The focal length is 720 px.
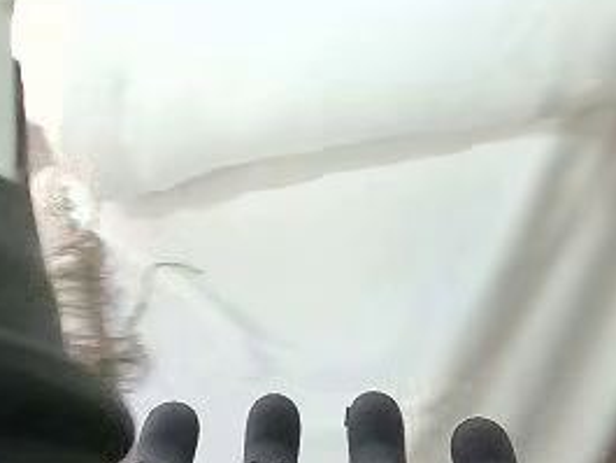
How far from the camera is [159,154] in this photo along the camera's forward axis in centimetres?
81.7

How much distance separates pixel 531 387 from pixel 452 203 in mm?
141

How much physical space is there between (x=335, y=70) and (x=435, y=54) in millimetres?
90

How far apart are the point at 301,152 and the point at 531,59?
0.254 metres

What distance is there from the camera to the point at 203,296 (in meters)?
0.836

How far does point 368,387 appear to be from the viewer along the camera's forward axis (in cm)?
54.0

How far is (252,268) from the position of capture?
2.456 ft

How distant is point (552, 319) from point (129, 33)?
1.889 ft

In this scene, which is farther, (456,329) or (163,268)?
(163,268)

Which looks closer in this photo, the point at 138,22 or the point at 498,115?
the point at 498,115

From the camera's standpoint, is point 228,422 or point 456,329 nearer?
point 456,329

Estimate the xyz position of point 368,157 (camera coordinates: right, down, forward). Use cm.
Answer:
(5.1, -6.1, 61.2)

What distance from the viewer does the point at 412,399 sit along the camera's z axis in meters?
0.504

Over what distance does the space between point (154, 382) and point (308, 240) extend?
0.344 m

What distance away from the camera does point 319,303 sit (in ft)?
2.055

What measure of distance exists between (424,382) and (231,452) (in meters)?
0.256

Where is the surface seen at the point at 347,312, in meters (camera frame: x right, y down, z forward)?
(0.033, 0.067, 0.586)

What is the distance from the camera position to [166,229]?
3.305 feet

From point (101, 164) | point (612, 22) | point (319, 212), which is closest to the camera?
point (612, 22)

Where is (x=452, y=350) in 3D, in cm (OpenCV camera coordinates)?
(9.9, 8.2, 49.4)

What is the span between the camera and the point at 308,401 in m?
0.597

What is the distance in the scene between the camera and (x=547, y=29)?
1.454ft

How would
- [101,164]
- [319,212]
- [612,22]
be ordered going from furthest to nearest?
1. [101,164]
2. [319,212]
3. [612,22]
